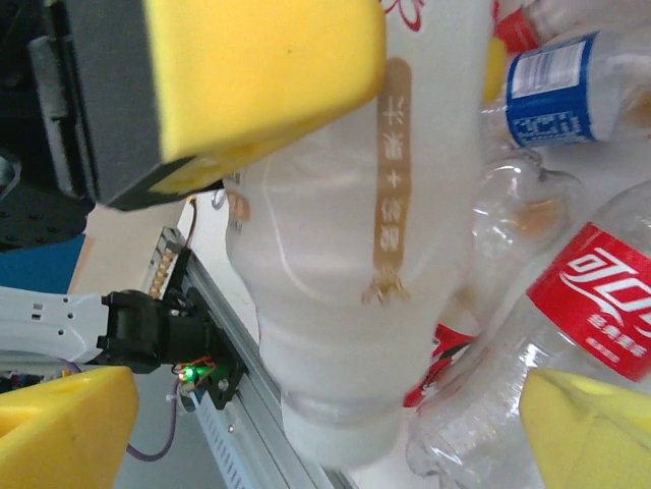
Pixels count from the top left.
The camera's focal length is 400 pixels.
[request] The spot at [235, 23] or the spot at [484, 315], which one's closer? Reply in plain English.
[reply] The spot at [235, 23].
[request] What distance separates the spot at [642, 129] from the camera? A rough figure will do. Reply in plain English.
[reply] That's 220 millimetres.
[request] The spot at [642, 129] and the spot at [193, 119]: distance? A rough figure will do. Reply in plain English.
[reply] They're about 255 millimetres apart.
